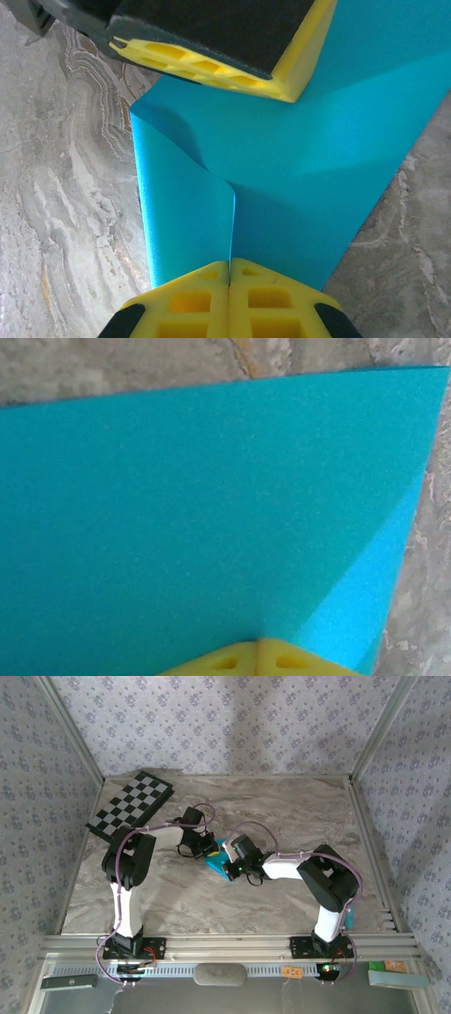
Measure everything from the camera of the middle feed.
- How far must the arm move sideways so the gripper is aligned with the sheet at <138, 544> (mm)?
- left by 16 mm
